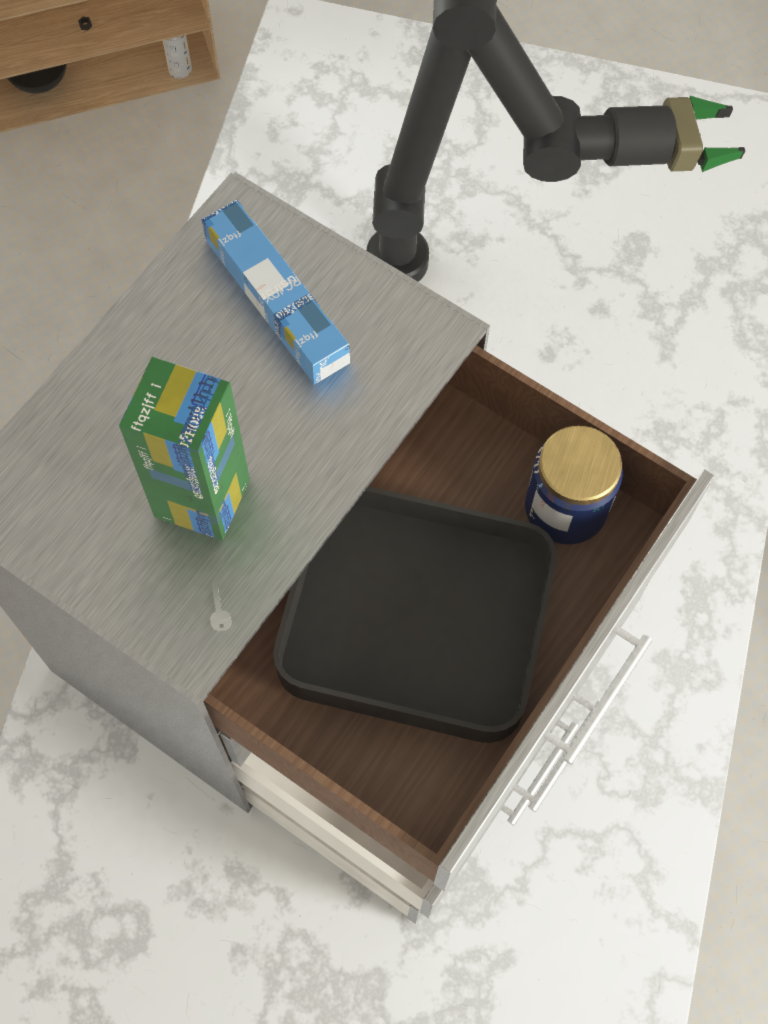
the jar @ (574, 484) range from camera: 4 feet
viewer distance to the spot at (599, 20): 11 feet
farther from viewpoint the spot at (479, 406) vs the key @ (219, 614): the spot at (479, 406)
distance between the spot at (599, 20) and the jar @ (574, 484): 7 feet
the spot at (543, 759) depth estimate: 6 feet
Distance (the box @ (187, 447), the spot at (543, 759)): 3 feet
